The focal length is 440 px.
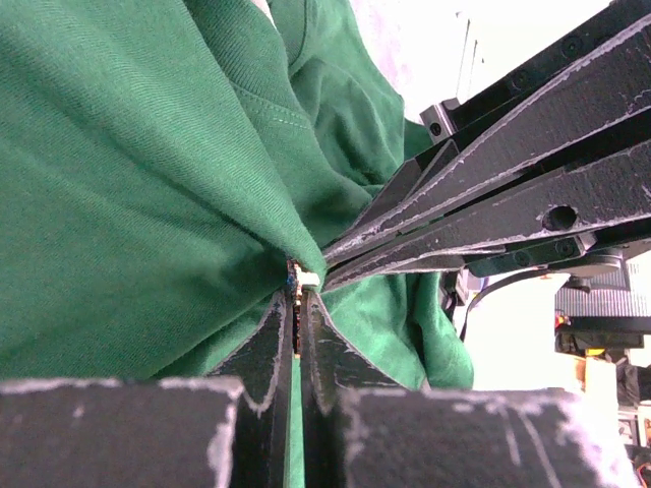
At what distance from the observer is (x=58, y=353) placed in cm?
11.0

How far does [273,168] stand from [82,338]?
7.1 cm

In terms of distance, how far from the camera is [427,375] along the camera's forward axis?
0.305 m

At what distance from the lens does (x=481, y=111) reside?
7.31 inches

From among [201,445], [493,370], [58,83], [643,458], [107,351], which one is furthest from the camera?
[643,458]

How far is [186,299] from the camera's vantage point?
5.13 inches

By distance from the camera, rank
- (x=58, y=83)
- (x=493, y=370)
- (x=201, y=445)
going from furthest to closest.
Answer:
(x=493, y=370), (x=58, y=83), (x=201, y=445)

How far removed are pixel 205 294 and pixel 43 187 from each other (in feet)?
0.174

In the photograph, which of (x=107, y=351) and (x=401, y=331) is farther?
(x=401, y=331)

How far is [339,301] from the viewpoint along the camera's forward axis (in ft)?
0.768

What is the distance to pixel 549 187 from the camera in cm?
13.3

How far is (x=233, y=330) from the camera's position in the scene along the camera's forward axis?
0.144 metres

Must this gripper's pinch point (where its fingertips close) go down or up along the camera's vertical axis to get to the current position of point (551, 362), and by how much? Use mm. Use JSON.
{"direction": "down", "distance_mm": 189}

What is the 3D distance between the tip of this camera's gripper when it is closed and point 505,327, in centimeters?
46.4

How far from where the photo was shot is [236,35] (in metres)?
0.124

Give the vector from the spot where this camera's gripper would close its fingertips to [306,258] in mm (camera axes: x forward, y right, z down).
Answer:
(-13, 3, -14)

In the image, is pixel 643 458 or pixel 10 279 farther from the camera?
pixel 643 458

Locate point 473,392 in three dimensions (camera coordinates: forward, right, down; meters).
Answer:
(0.034, 0.011, 0.011)

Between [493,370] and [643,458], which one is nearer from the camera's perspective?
[493,370]

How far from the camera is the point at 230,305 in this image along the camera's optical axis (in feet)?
0.455

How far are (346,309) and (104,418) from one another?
0.214 metres

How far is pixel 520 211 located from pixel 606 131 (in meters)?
0.033

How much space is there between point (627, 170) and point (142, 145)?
5.13 inches

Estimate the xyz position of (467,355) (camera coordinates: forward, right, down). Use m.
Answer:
(0.312, 0.099, 0.078)

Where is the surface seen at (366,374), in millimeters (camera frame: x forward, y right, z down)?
(80, 7, 24)

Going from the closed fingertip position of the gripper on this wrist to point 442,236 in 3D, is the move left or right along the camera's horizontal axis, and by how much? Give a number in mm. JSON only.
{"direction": "right", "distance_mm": 46}

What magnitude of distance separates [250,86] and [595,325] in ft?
14.738
